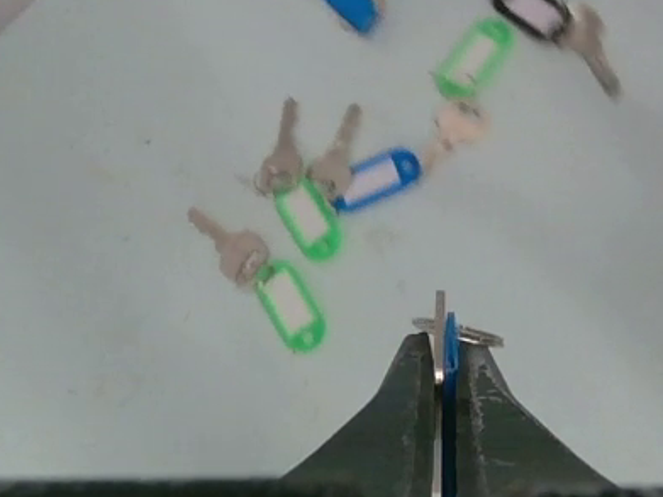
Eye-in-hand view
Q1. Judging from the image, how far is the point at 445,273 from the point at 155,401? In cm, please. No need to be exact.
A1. 16 cm

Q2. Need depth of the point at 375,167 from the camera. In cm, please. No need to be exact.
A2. 37 cm

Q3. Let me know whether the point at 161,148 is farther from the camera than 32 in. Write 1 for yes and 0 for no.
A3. 0

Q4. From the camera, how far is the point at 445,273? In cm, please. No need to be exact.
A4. 34 cm

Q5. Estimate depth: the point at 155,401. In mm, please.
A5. 376 mm

